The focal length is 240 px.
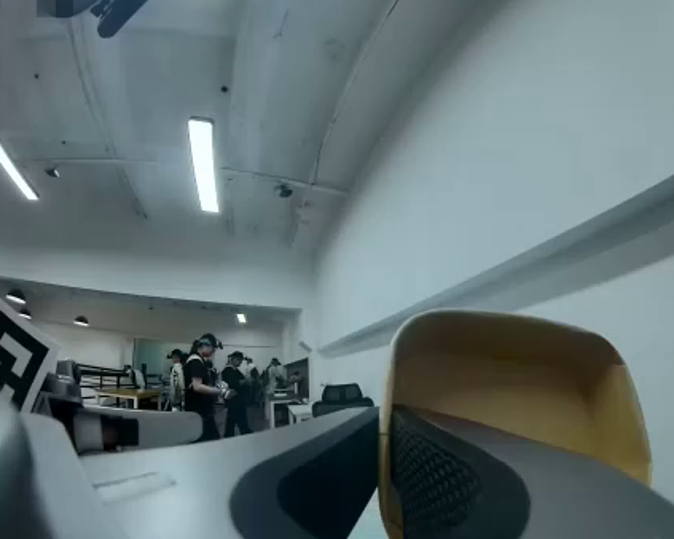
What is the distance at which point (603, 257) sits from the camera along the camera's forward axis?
48.8 cm

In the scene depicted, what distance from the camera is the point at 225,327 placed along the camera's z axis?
6.33 metres

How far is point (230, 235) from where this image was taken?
147.44 inches

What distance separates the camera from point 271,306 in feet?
11.78

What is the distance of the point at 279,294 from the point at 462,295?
2.97m

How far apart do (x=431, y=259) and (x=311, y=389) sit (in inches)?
115.72

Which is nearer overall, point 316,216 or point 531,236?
point 531,236

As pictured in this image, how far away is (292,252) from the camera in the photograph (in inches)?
154.67

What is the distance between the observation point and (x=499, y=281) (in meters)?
0.90

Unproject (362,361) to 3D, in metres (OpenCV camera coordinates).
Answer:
(0.217, 0.848, 2.126)

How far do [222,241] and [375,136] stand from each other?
2739 mm

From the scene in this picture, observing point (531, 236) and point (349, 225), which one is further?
point (349, 225)

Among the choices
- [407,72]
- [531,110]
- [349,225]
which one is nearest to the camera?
[531,110]

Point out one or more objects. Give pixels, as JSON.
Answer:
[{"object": "container", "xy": [534, 380]}]

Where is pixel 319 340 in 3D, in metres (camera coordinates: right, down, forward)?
(-0.248, 0.921, 3.105)

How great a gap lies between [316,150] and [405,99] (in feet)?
3.46

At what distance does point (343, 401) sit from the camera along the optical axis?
1.88m

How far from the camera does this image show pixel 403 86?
1610mm
